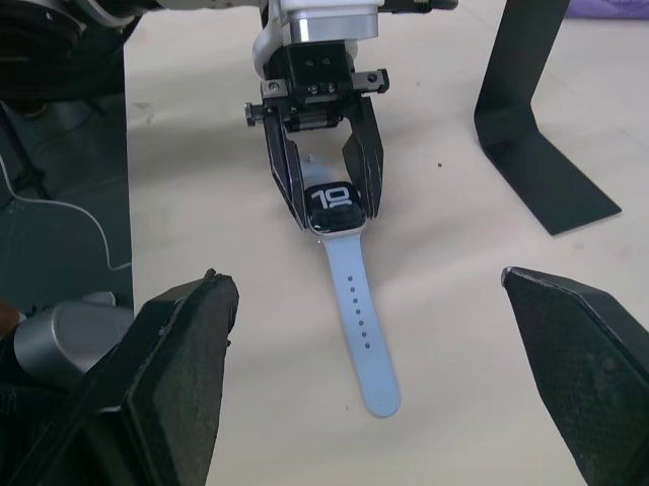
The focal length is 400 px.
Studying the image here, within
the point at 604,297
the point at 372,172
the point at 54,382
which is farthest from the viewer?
the point at 54,382

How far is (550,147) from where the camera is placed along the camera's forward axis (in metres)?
0.311

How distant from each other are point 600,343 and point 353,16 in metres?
0.170

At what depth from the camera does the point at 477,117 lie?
0.315 m

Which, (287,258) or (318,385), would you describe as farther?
(287,258)

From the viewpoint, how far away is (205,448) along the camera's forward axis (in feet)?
0.247

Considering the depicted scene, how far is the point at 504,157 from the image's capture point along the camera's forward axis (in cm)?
30.8

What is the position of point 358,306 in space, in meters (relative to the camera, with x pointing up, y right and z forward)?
(-0.040, 0.020, 0.235)

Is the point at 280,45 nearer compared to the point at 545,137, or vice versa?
the point at 280,45

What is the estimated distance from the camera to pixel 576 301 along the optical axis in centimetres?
7.2

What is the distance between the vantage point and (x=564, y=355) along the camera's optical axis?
76 millimetres

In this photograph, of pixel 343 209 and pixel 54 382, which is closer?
pixel 343 209

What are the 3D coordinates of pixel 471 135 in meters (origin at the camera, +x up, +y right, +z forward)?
(0.087, 0.123, 0.331)

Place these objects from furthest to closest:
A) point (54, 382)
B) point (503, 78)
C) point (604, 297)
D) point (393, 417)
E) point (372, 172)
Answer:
point (54, 382), point (503, 78), point (372, 172), point (393, 417), point (604, 297)

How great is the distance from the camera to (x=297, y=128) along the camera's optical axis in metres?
0.260

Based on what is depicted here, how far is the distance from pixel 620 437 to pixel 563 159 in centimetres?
29.0

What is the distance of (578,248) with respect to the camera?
0.257 metres

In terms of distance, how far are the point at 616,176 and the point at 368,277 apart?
0.205 metres

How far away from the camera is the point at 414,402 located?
0.208m

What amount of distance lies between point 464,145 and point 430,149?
0.095 feet

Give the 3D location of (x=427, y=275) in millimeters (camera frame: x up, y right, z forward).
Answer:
(-23, 65, 252)

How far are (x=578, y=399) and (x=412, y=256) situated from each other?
190 mm

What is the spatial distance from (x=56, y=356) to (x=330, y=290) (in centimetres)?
26.3
